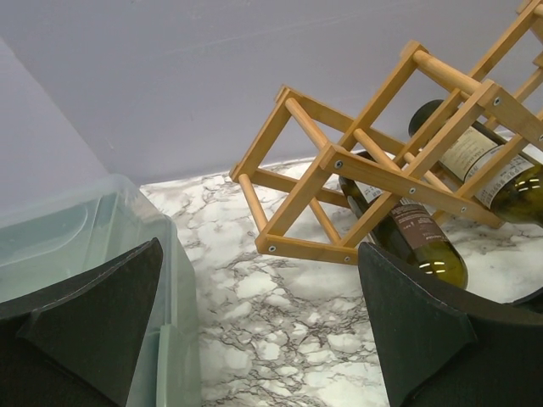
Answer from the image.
<question>If this photo were printed across a two-page spread, which page would the wine rack located at (476, 97) be on, left or right?</question>
<answer>right</answer>
<question>Relative to the bottle located at (408, 232), is steering to the left a move toward or away from it?</question>
<answer>away from</answer>
